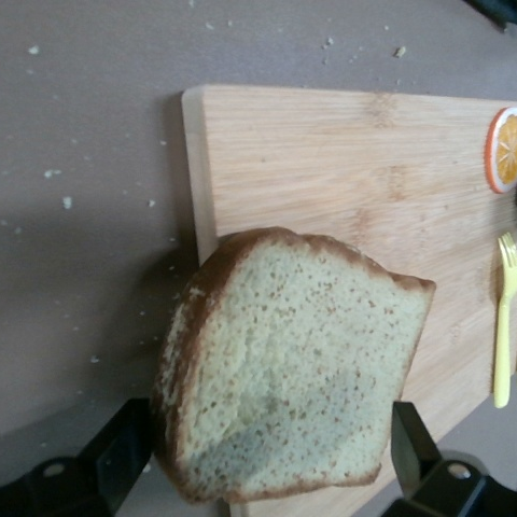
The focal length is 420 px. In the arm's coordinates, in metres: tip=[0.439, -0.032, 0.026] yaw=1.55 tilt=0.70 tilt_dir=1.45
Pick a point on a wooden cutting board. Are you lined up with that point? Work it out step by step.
Wooden cutting board: pixel (378, 171)
Going straight down, the gripper lands at: (275, 412)
Error right in the picture ~ 0.080 m
Error up in the picture ~ 0.094 m
Picture right, in the arm's axes = (cos(yaw), sin(yaw)) = (cos(1.55), sin(1.55)) = (0.021, 1.000)
Picture up, in the arm's axes = (-sin(yaw), cos(yaw)) = (-1.000, 0.021)
Move = error right * picture right + error up * picture up = 0.080 * (0.021, 1.000) + 0.094 * (-1.000, 0.021) = (-0.092, 0.082) m
Target = tip + move = (0.439, -0.032) + (-0.092, 0.082) = (0.347, 0.050) m
Length of the move = sqrt((-0.092)**2 + 0.082**2) = 0.123 m
Lined up (within 0.02 m)? 0.123 >= 0.02, so no
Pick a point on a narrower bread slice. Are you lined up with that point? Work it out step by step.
Narrower bread slice: pixel (290, 349)
Going straight down, the gripper lands at: (275, 412)
Error right in the picture ~ 0.008 m
Error up in the picture ~ 0.024 m
Picture right, in the arm's axes = (cos(yaw), sin(yaw)) = (cos(1.55), sin(1.55)) = (0.021, 1.000)
Picture up, in the arm's axes = (-sin(yaw), cos(yaw)) = (-1.000, 0.021)
Move = error right * picture right + error up * picture up = 0.008 * (0.021, 1.000) + 0.024 * (-1.000, 0.021) = (-0.024, 0.009) m
Target = tip + move = (0.439, -0.032) + (-0.024, 0.009) = (0.415, -0.023) m
Length of the move = sqrt((-0.024)**2 + 0.009**2) = 0.026 m
Lined up (within 0.02 m)? 0.026 >= 0.02, so no
